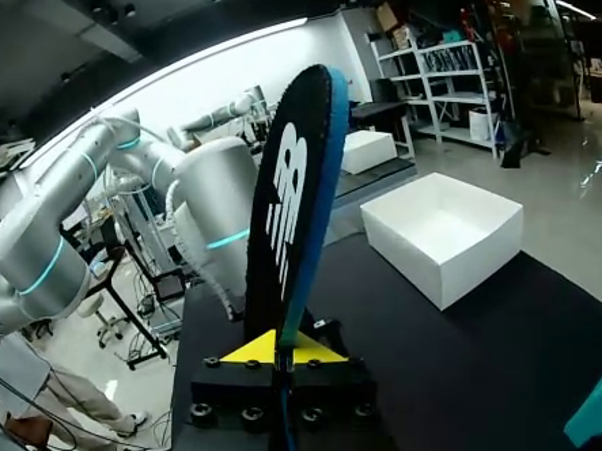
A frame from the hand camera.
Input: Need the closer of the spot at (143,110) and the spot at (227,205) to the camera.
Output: the spot at (227,205)
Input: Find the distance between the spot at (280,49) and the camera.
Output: approximately 13.2 feet
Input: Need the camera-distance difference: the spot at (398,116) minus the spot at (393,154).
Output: approximately 6.0 feet
